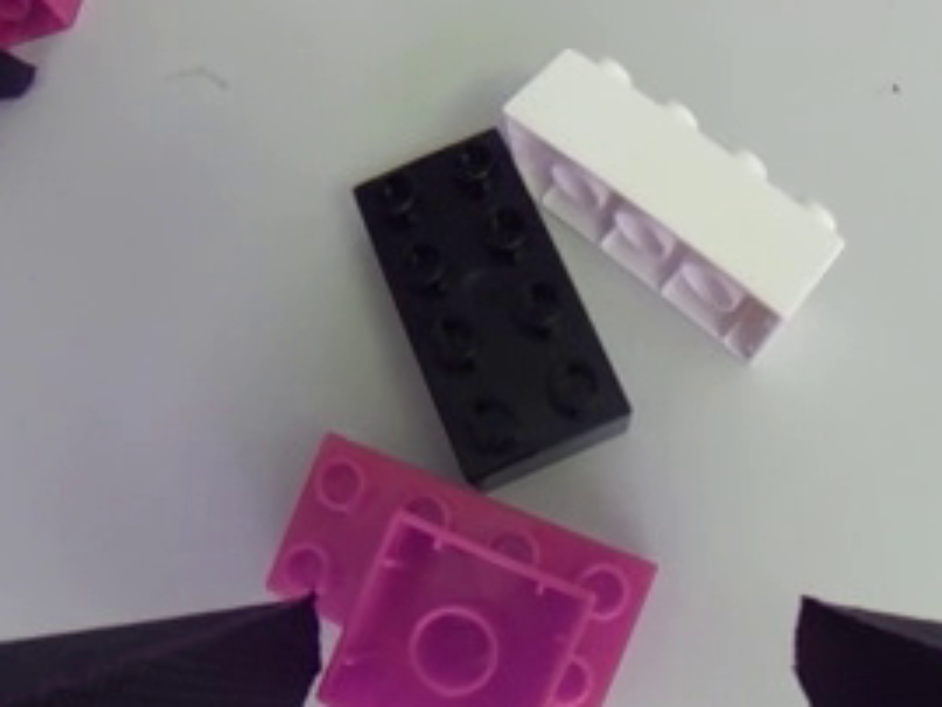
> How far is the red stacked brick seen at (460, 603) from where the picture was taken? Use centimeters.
11.2
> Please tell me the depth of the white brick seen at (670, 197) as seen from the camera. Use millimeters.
133
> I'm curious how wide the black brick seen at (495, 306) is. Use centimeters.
3.1
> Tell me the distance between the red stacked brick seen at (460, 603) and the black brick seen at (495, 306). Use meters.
0.056
